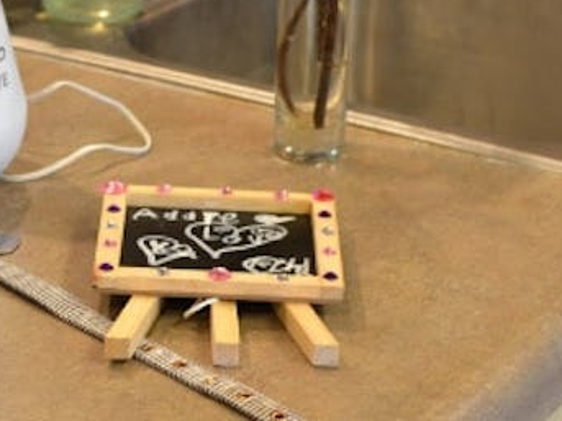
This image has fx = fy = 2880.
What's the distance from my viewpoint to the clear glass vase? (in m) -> 1.70 metres
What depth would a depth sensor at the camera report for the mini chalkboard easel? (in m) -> 1.55 metres
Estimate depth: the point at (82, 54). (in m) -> 1.89 metres
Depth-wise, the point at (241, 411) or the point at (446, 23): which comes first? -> the point at (241, 411)
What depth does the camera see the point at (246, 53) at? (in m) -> 2.08 metres
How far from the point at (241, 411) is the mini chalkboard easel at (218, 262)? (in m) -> 0.13 metres
